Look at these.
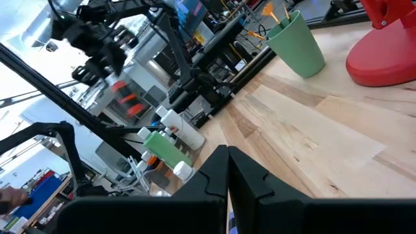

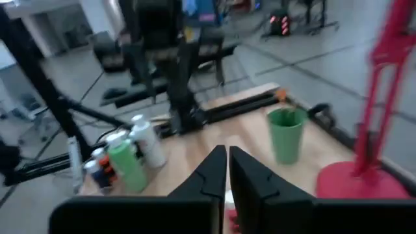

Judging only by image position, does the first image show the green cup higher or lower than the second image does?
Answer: higher
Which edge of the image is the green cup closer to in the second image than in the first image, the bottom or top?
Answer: bottom
